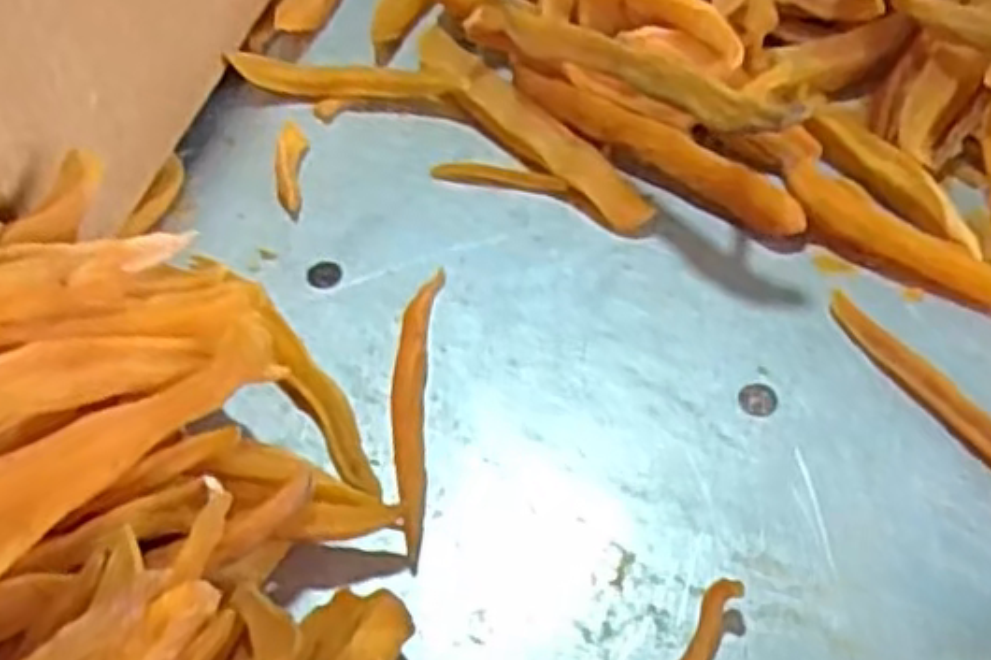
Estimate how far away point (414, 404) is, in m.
0.447
